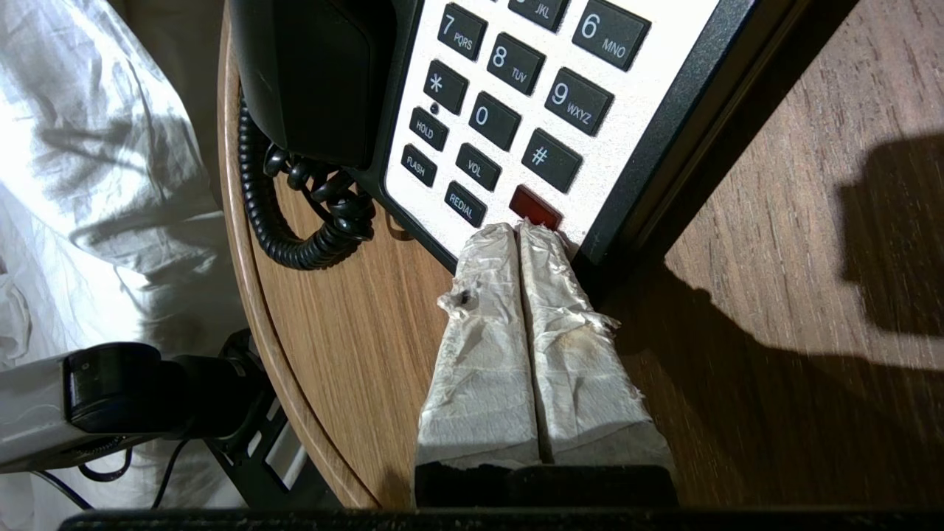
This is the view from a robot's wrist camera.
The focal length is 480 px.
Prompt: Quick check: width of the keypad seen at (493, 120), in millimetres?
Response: Approximately 10 millimetres.

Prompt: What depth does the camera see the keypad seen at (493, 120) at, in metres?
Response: Roughly 0.124 metres from the viewpoint.

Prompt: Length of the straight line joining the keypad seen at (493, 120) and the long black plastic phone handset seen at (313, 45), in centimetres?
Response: Looks like 5.8 centimetres.

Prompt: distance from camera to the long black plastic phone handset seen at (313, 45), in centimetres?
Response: It's about 13.4 centimetres away.

